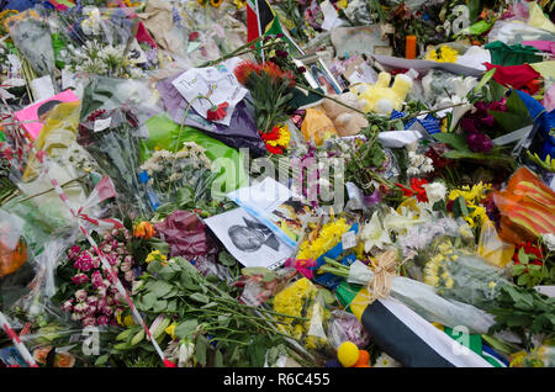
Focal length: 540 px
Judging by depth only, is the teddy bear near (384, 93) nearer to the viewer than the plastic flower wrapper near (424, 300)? no
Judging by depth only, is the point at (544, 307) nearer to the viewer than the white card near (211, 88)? yes
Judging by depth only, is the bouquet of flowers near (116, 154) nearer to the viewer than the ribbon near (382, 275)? no
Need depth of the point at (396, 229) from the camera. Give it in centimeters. 147.5 centimeters.
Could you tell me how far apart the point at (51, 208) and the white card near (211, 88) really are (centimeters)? About 73.9 centimeters, straight-line.
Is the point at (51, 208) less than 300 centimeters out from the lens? yes
